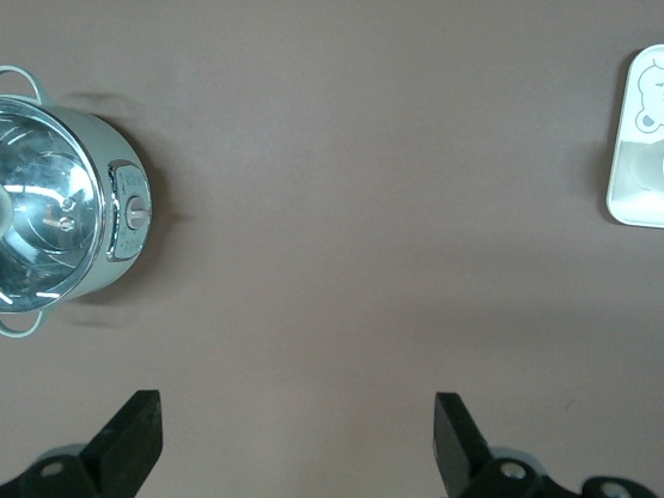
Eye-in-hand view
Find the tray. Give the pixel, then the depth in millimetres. (631, 196), 583 mm
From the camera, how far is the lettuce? Not in this picture.
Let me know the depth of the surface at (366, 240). 624 mm.
